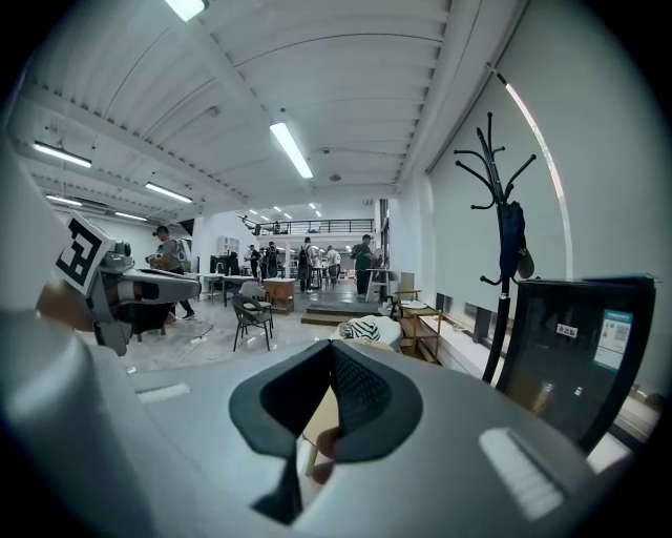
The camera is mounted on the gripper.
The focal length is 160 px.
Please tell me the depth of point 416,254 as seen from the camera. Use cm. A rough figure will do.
225 centimeters.

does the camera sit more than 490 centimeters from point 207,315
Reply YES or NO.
NO.

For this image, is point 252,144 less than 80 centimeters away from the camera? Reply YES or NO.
NO.

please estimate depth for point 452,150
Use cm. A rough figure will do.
130 centimeters.

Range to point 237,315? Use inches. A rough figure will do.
67 inches.

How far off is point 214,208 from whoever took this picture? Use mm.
3810 millimeters.

